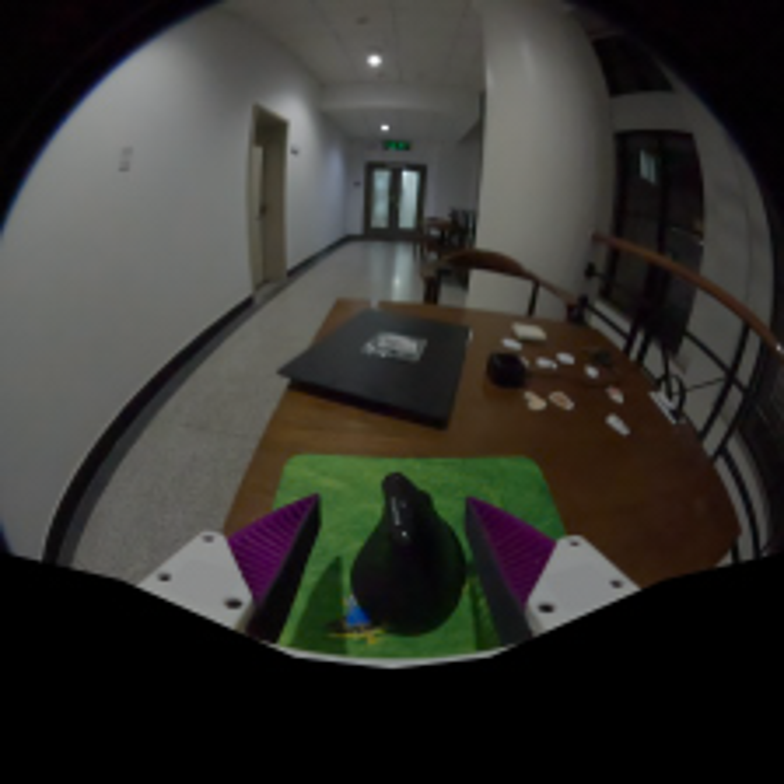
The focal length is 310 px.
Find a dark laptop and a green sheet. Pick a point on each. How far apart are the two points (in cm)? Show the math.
Dark laptop: pixel (390, 362), depth ~ 42.8 cm
Green sheet: pixel (348, 488), depth ~ 26.2 cm
Difference across the image ~ 13.2 cm
Depth difference = 42.8 - 26.2 = 16.6 cm
Distance = sqrt(difference across the image**2 + depth difference**2) = sqrt(13.2**2 + 16.6**2) = 21.2 cm
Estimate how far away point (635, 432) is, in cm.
34.3
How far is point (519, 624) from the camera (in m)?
0.064
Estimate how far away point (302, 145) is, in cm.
285.5
